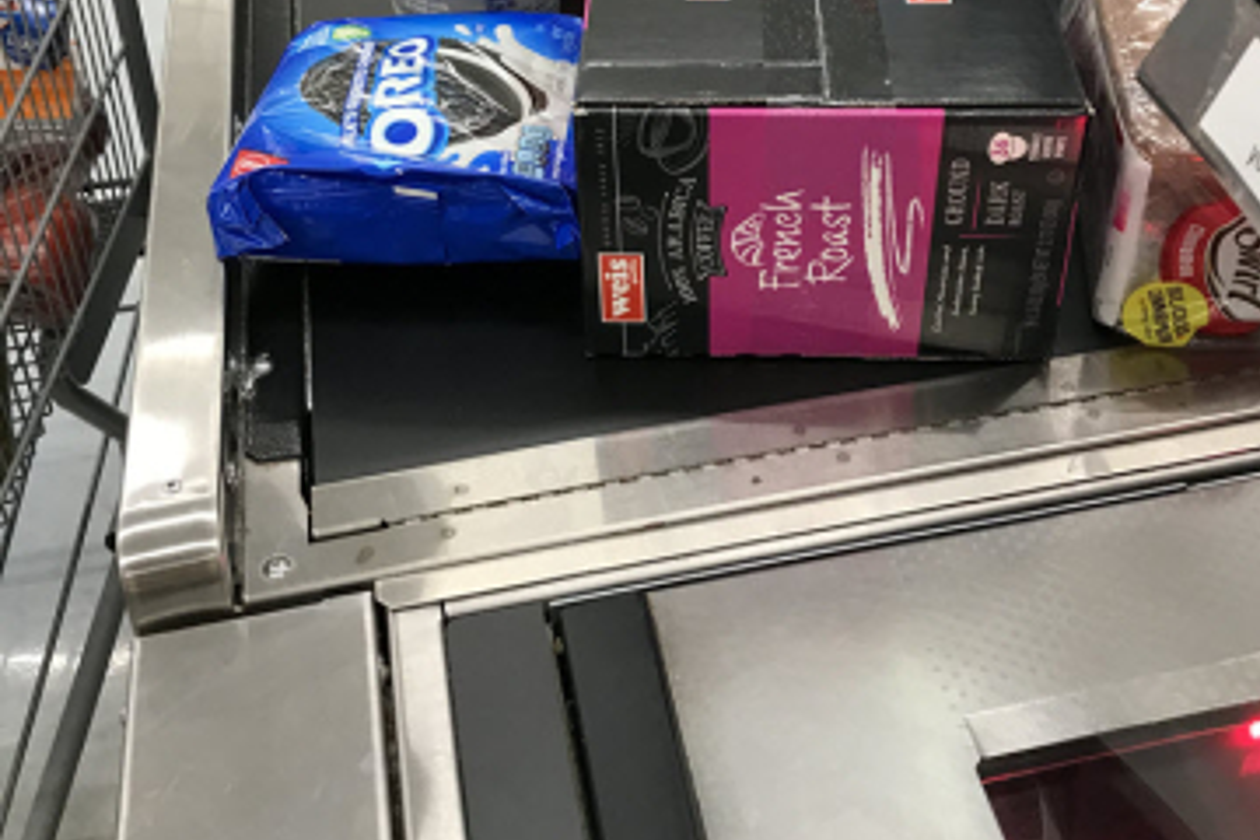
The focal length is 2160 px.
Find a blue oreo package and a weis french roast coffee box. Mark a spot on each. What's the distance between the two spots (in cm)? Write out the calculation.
Blue oreo package: at (411, 145), depth ~ 103.2 cm
Weis french roast coffee box: at (824, 124), depth ~ 94.9 cm
Gap across the image ~ 19.3 cm
Depth gap = 103.2 - 94.9 = 8.3 cm
Distance = sqrt(gap across the image**2 + depth gap**2) = sqrt(19.3**2 + 8.3**2) = 21.0 cm
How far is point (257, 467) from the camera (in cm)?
99.8
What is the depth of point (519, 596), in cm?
94.3
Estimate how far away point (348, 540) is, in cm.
96.6
